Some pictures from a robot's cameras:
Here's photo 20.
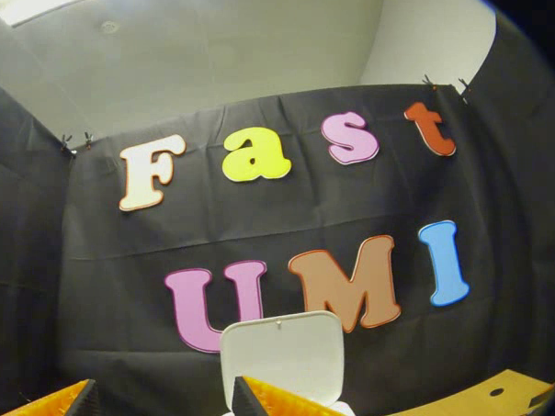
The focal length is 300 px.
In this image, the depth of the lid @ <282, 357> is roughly 36.2 centimeters.
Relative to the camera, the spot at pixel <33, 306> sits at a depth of 54.7 centimeters.
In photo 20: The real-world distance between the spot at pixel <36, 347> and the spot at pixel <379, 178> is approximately 118.7 centimeters.
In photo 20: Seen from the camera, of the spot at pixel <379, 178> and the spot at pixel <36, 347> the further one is the spot at pixel <379, 178>.
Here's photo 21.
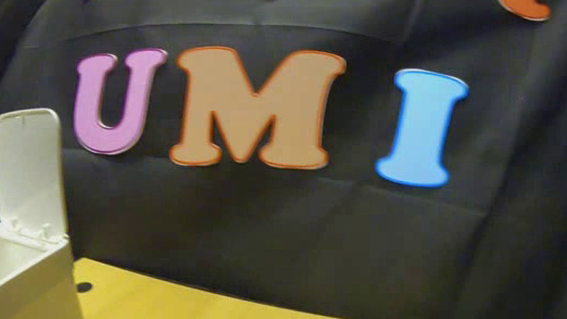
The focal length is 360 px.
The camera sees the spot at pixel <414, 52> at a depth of 75.2 centimeters.
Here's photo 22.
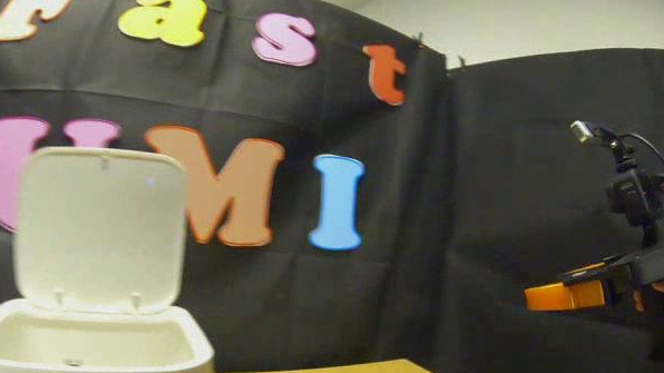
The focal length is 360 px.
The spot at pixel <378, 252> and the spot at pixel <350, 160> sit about 30.0 centimeters from each other.
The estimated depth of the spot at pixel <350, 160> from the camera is 96.0 centimeters.
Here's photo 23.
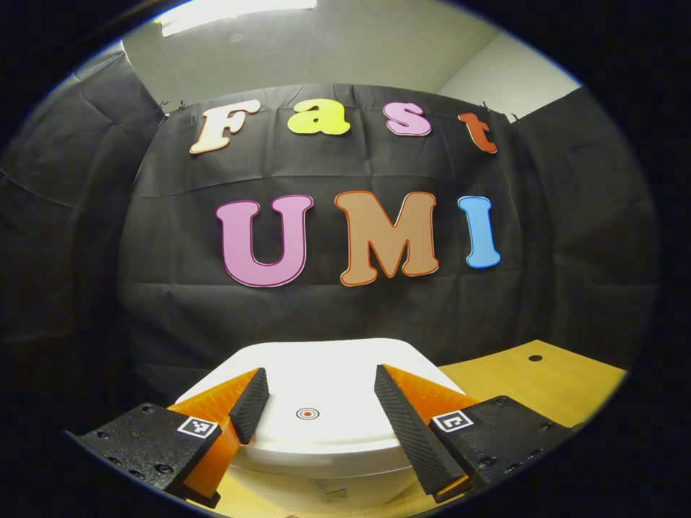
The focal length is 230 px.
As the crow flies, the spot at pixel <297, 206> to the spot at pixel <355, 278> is 28.8 centimeters.
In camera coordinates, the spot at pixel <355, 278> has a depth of 64.3 centimeters.
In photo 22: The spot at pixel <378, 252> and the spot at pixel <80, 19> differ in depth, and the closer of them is the spot at pixel <80, 19>.
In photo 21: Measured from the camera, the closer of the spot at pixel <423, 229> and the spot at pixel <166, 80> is the spot at pixel <423, 229>.
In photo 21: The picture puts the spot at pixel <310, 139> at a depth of 78.8 centimeters.
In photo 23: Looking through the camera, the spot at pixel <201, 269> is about 60.3 centimeters away.
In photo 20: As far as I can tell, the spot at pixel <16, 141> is 57.8 centimeters from the camera.
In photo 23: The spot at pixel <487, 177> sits 69.0 centimeters from the camera.
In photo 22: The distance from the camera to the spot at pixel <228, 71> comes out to 81.7 centimeters.
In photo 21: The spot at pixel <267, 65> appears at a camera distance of 80.3 centimeters.
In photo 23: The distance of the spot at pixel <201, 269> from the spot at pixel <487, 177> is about 106.5 centimeters.
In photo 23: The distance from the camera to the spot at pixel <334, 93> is 68.8 centimeters.
